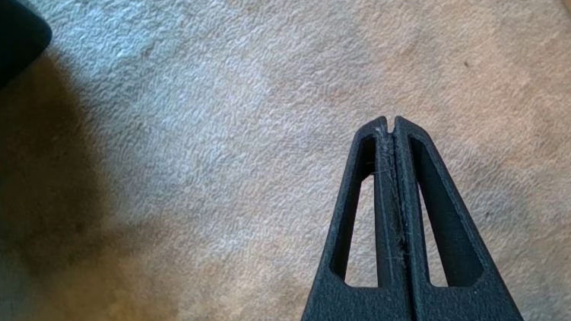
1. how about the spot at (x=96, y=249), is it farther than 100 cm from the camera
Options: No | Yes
No
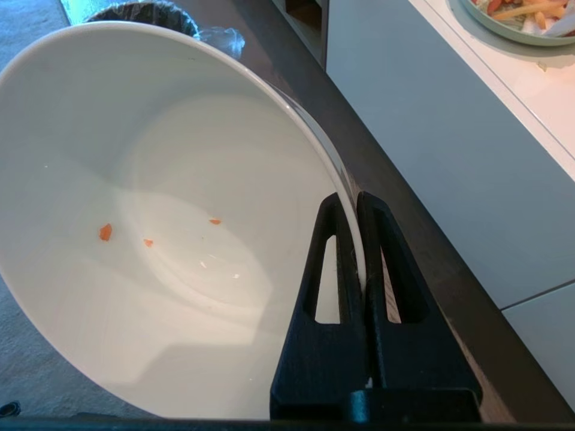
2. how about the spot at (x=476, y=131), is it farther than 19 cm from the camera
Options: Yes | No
Yes
